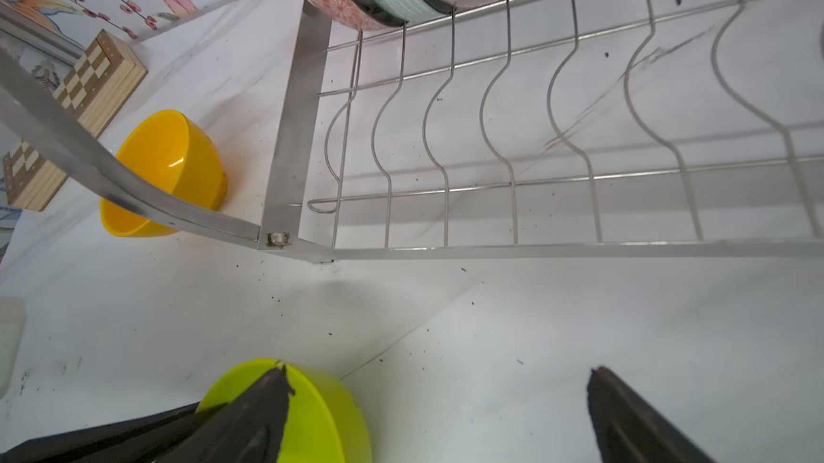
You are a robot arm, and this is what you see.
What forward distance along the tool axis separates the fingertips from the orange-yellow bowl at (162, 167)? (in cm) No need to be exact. Around 24 cm to go.
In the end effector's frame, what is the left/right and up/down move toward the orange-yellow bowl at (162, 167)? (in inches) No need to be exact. It's 11 in left and 1 in down in the gripper's frame.
